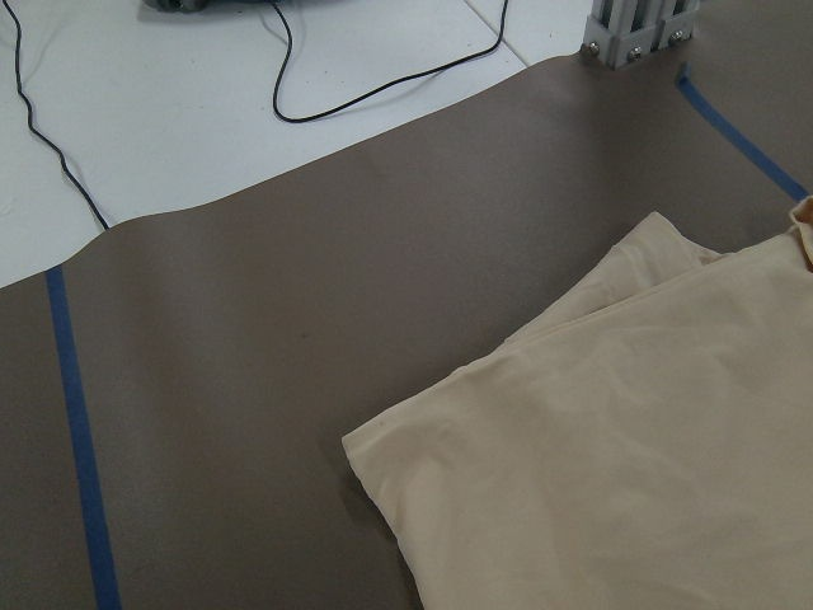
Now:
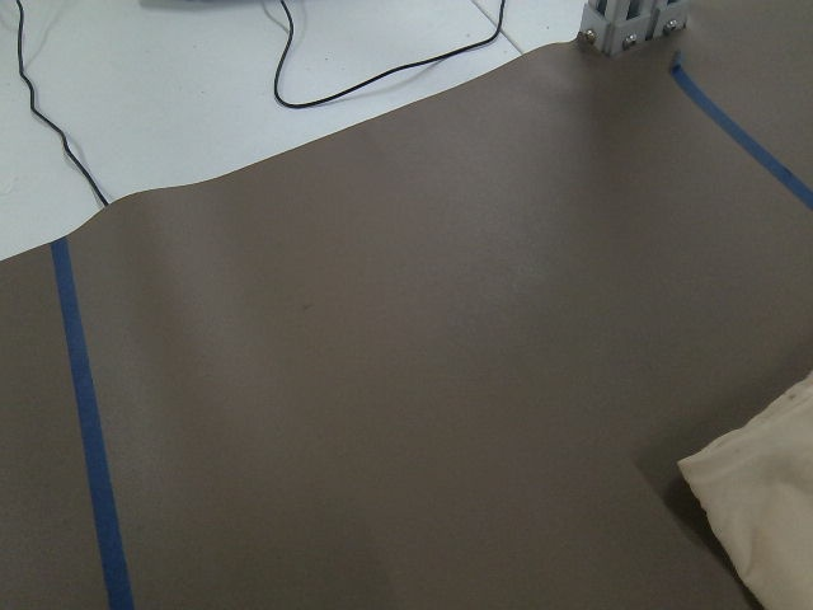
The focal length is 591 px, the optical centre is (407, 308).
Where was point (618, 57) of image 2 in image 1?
[622, 70]
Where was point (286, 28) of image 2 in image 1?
[285, 40]
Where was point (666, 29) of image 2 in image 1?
[671, 40]
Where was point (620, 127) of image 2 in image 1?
[626, 143]
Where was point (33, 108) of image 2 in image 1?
[31, 127]
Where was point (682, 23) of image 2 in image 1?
[688, 34]
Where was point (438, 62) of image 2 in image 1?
[439, 73]
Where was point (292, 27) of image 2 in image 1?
[291, 39]
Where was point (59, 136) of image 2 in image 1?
[57, 156]
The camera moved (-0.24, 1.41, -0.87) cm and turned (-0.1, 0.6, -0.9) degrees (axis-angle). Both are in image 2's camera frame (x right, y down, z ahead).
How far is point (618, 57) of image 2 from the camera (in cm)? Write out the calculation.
Same point in image 1: (622, 70)
Lens distortion: small
With the camera's turn undone = (622, 70) rotated by (0.1, -0.6, 0.9) degrees = (619, 73)
Parallax in y = 73 - 57 = 16 px
Pixels from centre = 73 - 308 = -235 px
Depth = (focal length * move down - pixels from centre * move ahead) / parallax = (591 * 1.41 - (-235) * (-0.87)) / 16 = (833.31 - 204.45) / 16 = 628.86 / 16 = 39.3 cm
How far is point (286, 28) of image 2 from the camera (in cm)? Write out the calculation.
Same point in image 1: (285, 40)
Lens distortion: small
With the camera's turn undone = (285, 40) rotated by (0.1, -0.6, 0.9) degrees = (283, 36)
Parallax in y = 36 - 28 = 8 px, too small to triangulate
Estimated depth: about 62.6 cm
